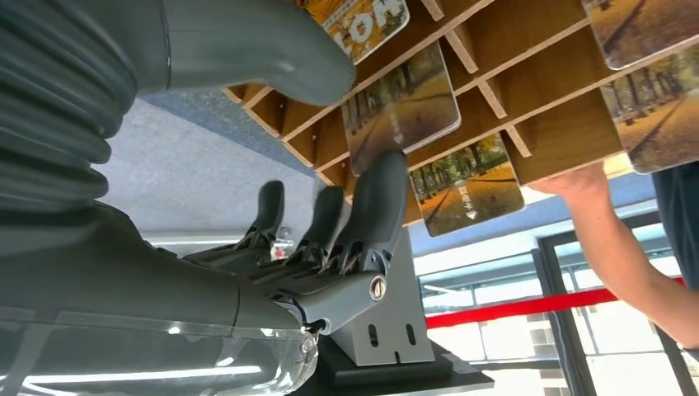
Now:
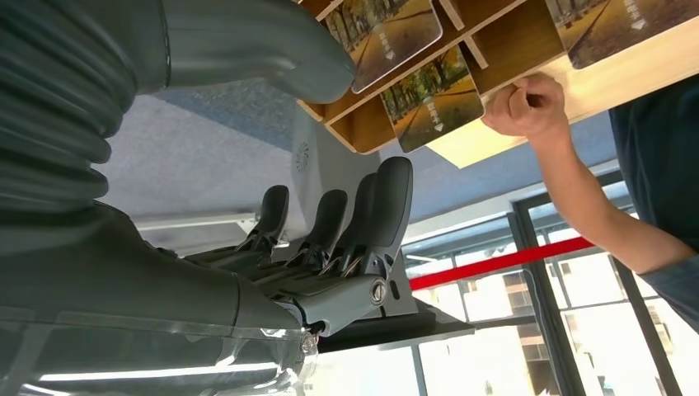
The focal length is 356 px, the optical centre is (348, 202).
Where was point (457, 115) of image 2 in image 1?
[493, 205]
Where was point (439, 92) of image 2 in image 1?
[473, 177]
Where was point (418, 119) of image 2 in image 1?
[448, 201]
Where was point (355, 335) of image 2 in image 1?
[367, 381]
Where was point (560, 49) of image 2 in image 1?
[618, 147]
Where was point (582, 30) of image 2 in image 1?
[646, 130]
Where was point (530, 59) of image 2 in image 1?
[580, 153]
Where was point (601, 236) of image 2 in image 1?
[641, 301]
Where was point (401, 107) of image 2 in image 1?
[429, 186]
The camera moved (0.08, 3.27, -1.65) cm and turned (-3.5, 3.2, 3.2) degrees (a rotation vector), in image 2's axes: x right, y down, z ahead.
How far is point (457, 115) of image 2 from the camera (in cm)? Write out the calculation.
Same point in image 1: (493, 205)
Lens distortion: small
With the camera's turn undone = (493, 205) rotated by (3.5, -3.2, -3.2) degrees = (470, 176)
Shift in y = 176 - 115 = 61 px
Pixels from centre = 176 - 202 = -26 px
Depth = (focal length · move down - pixels from centre · move ahead) / shift = (356 · 3.27 - (-26) · (-1.65)) / 61 = (1164.12 - 42.9) / 61 = 1121.22 / 61 = 18.4 cm
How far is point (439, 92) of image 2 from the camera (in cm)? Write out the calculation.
Same point in image 1: (473, 177)
Lens distortion: small
With the camera's turn undone = (473, 177) rotated by (3.5, -3.2, -3.2) degrees = (450, 149)
Shift in y = 149 - 92 = 57 px
Pixels from centre = 149 - 202 = -53 px
Depth = (focal length · move down - pixels from centre · move ahead) / shift = (356 · 3.27 - (-53) · (-1.65)) / 57 = (1164.12 - 87.45) / 57 = 1076.67 / 57 = 18.9 cm
